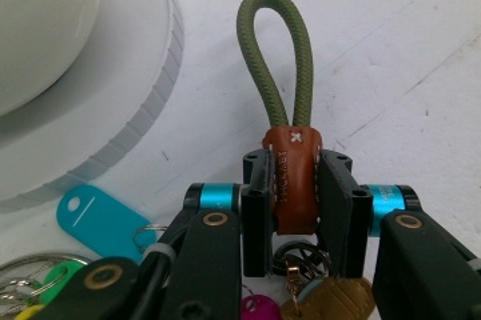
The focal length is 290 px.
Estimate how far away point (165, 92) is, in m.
0.139
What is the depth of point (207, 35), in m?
0.154
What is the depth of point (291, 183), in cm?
9.3
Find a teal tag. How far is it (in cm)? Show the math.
Location: (98, 216)
Edges: (91, 248), (120, 203)
Apparent size = √((120 − 91)² + (248 − 203)²) = 54 px
True size ≈ 2.1 cm
Depth = focal length × true size / apparent size = 290 × 2.1 / 54 = 11.3 cm
